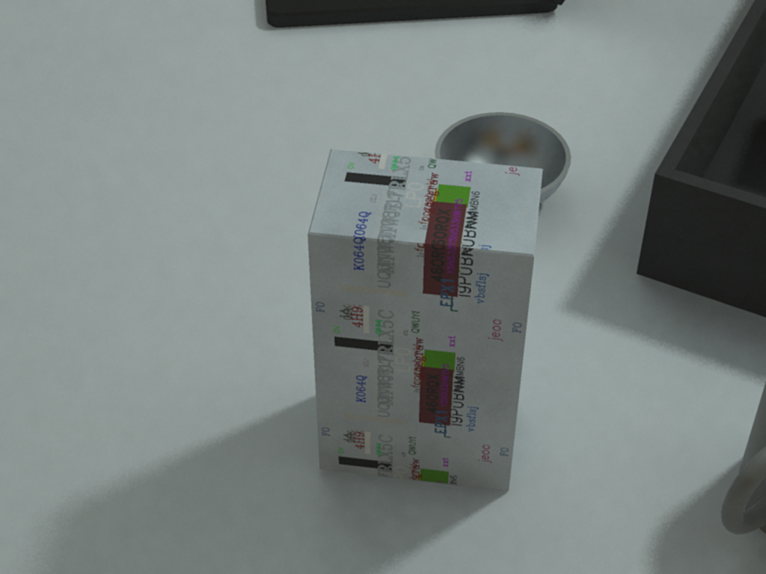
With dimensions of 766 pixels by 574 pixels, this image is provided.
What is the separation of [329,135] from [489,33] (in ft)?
0.515

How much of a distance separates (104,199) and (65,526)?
0.240 meters

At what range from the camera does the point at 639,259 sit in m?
0.780

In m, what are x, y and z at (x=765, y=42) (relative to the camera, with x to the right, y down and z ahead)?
(0.251, -0.160, 0.901)

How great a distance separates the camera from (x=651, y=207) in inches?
29.59

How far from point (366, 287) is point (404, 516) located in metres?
0.136

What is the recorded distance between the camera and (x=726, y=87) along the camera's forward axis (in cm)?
81.0

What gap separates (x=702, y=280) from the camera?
76.9 cm

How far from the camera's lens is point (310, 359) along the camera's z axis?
0.742m

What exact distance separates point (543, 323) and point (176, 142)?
0.271 m

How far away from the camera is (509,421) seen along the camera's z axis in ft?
2.106

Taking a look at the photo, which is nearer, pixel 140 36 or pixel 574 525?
pixel 574 525

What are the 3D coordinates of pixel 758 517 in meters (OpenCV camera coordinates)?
(0.174, 0.107, 0.639)

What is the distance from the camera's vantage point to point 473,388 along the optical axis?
0.629 metres

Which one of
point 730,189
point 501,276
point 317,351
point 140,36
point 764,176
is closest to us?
point 501,276

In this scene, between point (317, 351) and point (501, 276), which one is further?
point (317, 351)

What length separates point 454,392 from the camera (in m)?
0.633
